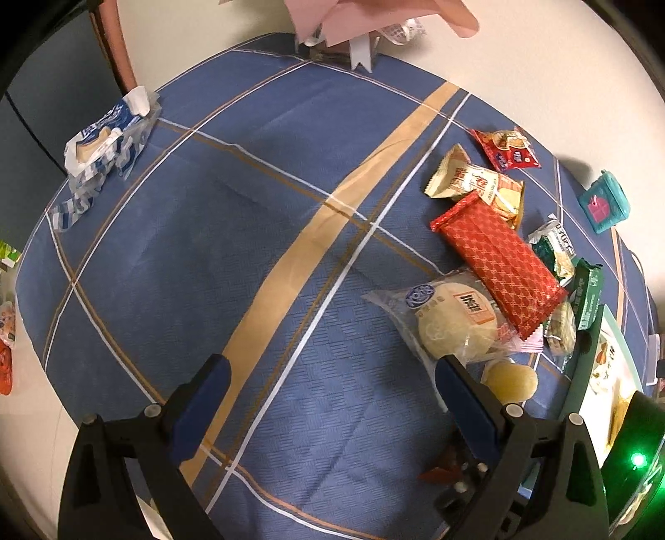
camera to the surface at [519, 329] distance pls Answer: 14.6 centimeters
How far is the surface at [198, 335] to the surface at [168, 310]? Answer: 3.4 centimeters
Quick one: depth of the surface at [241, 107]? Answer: 24.0 centimeters
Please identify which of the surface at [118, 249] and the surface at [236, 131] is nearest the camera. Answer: the surface at [118, 249]
